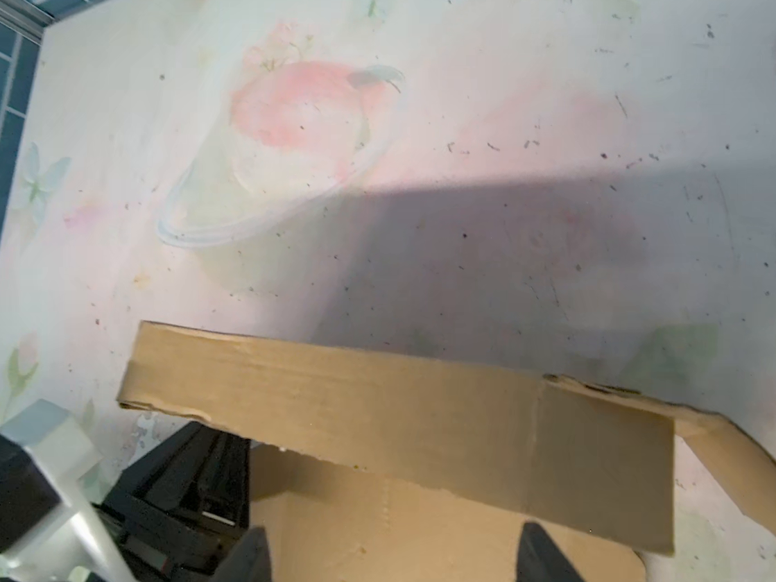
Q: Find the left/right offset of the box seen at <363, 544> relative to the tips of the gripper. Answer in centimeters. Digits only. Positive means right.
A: -1.3
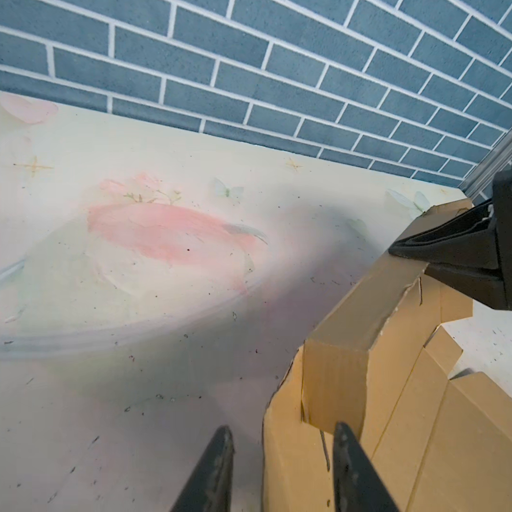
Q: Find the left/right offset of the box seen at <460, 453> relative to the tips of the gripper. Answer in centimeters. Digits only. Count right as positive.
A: 16.5
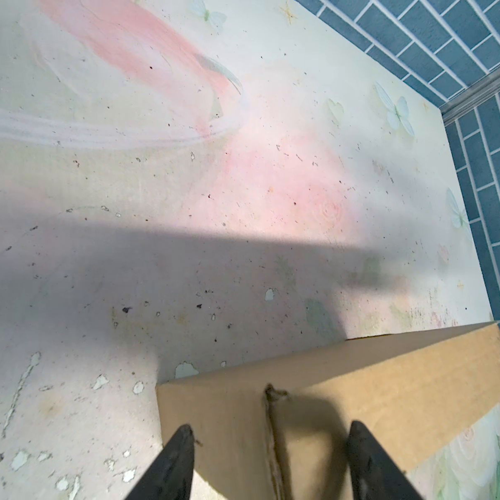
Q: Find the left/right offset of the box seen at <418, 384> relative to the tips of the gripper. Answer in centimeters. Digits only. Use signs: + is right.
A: 6.9
